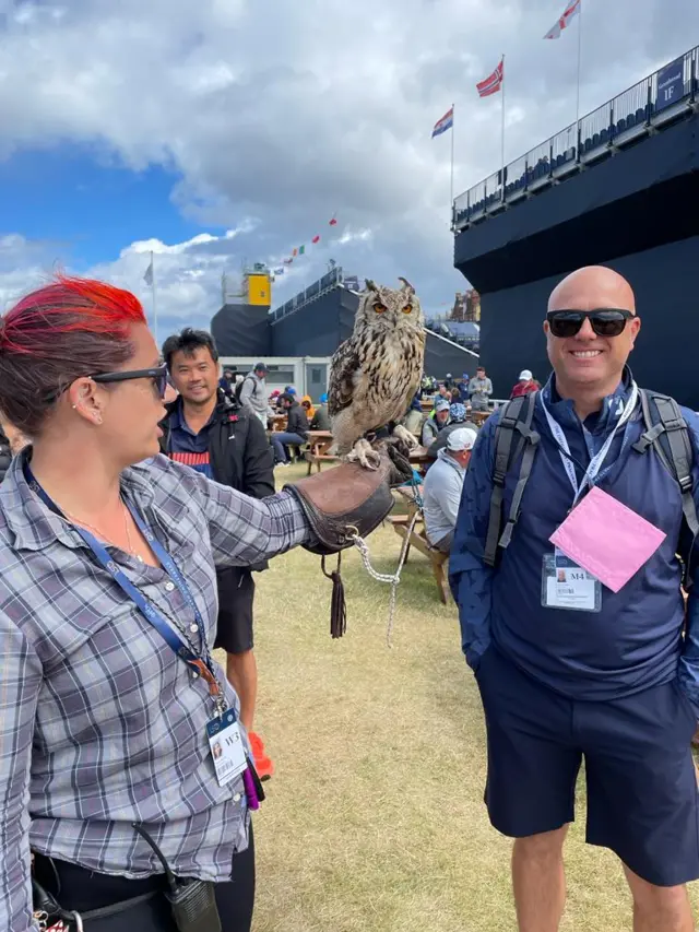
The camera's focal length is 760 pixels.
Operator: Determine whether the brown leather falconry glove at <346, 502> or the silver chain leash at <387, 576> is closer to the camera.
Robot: brown leather falconry glove
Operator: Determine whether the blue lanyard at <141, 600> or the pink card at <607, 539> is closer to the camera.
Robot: blue lanyard
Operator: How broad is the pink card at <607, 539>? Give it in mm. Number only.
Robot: 161
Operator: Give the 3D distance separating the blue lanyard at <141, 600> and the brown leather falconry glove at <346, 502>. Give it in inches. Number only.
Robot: 19.3
